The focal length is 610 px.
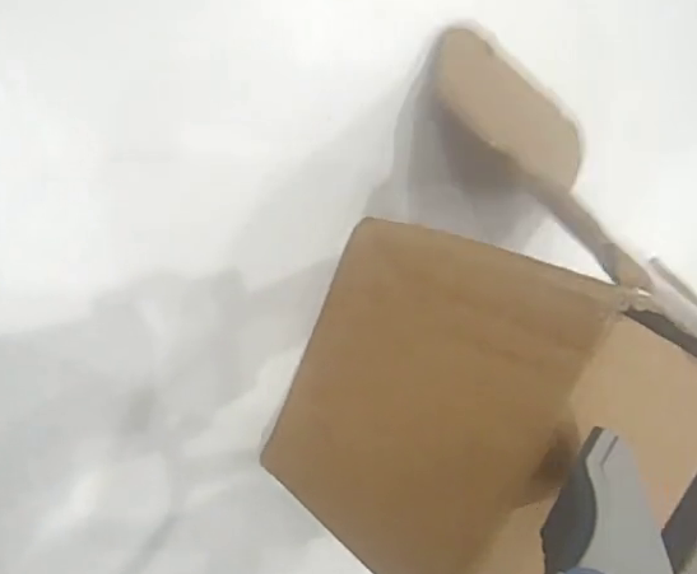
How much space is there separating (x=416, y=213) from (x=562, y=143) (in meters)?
0.06

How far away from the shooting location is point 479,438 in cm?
13.5

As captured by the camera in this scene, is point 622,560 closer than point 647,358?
Yes

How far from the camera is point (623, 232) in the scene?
0.868 feet

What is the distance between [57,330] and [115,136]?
4.5cm

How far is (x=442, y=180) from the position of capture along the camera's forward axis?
197 millimetres

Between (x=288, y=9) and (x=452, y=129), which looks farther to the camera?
(x=452, y=129)

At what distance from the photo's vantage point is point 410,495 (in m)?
0.14

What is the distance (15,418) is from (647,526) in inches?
5.26

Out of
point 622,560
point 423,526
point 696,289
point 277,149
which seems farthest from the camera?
point 696,289

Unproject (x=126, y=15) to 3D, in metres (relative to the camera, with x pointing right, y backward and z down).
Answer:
(-0.045, -0.130, -0.055)

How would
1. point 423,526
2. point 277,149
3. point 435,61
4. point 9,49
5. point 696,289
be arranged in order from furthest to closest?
point 696,289 > point 435,61 > point 277,149 > point 423,526 > point 9,49

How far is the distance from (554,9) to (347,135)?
81 millimetres

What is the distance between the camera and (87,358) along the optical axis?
0.467 ft

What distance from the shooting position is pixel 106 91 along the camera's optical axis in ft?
0.43

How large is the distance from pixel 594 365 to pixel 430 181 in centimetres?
8.6

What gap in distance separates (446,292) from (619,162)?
0.13 metres

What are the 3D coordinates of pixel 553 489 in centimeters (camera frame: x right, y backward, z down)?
(4.4, -13.1, 4.3)

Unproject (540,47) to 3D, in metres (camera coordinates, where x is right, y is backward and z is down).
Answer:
(0.057, -0.205, -0.071)

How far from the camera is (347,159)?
17.4 centimetres

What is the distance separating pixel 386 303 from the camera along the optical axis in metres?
0.16

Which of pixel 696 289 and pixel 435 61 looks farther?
pixel 696 289

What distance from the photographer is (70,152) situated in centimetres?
12.9
